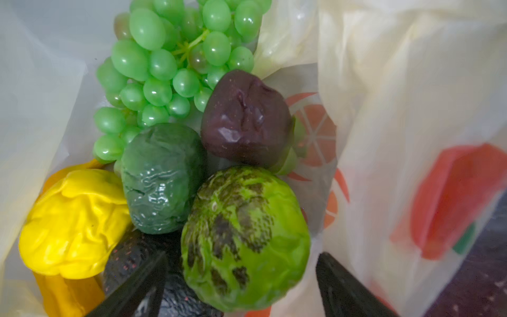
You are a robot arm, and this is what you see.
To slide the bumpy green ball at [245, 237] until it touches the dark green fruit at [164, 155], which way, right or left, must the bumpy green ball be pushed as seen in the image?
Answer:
left
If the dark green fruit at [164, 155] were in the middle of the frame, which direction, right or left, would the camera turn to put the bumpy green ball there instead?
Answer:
right
